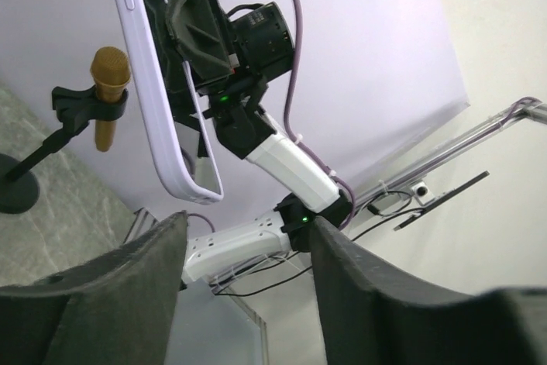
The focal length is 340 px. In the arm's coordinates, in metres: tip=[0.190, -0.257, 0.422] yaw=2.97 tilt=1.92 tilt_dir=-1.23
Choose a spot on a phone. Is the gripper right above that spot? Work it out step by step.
Phone: pixel (177, 160)
Where the gripper would land: below the picture
Gap right in the picture ~ -0.039 m
Gap up in the picture ~ -0.003 m
Picture right, in the arm's axes = (cos(yaw), sin(yaw)) = (cos(2.97), sin(2.97)) = (-0.985, 0.171)
Picture up, in the arm's axes = (-sin(yaw), cos(yaw)) = (-0.171, -0.985)
Move = gap right * picture right + gap up * picture up = -0.039 * (-0.985, 0.171) + (-0.003) * (-0.171, -0.985) = (0.039, -0.004) m
Goal = tip + move = (0.190, -0.257) + (0.039, -0.004) = (0.229, -0.261) m
Length of the move = sqrt(0.039**2 + (-0.004)**2) = 0.039 m
Lined up (within 0.02 m)? 0.039 >= 0.02, so no
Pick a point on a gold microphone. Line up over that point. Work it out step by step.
Gold microphone: pixel (109, 68)
Where the gripper would land: below the picture
Gap right in the picture ~ -0.175 m
Gap up in the picture ~ 0.302 m
Picture right, in the arm's axes = (cos(yaw), sin(yaw)) = (cos(2.97), sin(2.97)) = (-0.985, 0.171)
Picture up, in the arm's axes = (-sin(yaw), cos(yaw)) = (-0.171, -0.985)
Move = gap right * picture right + gap up * picture up = -0.175 * (-0.985, 0.171) + 0.302 * (-0.171, -0.985) = (0.121, -0.327) m
Goal = tip + move = (0.190, -0.257) + (0.121, -0.327) = (0.311, -0.584) m
Length of the move = sqrt(0.121**2 + (-0.327)**2) = 0.349 m
Already lined up (within 0.02 m)? 0.349 >= 0.02, so no
